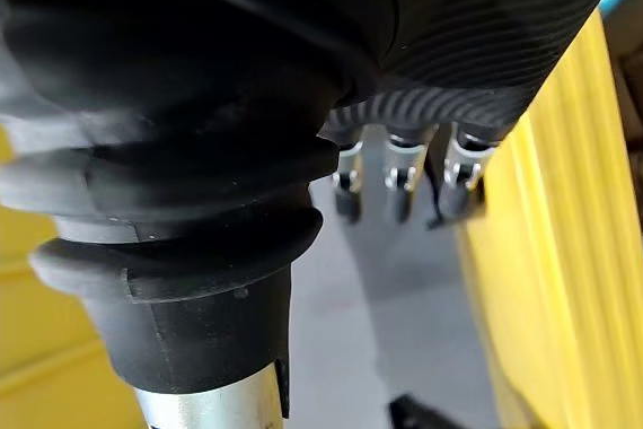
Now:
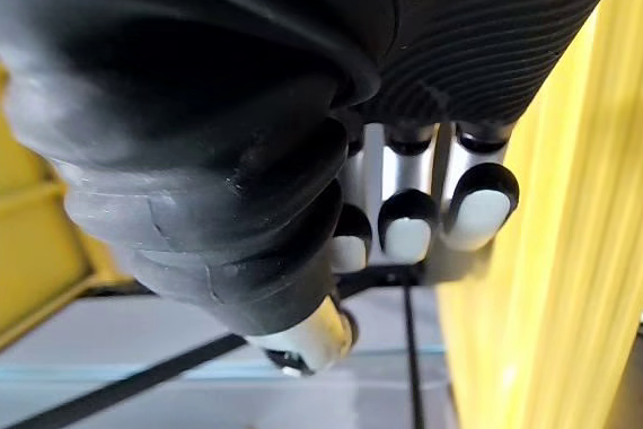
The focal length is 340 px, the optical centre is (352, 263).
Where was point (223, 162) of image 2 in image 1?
on the gripper
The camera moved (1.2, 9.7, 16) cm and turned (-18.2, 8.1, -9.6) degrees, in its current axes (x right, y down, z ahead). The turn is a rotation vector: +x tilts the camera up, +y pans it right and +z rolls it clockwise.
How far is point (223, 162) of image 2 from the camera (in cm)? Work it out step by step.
Match in image 1: it moves with the camera, so can't triangulate
Depth by eye ~ 5.4 cm
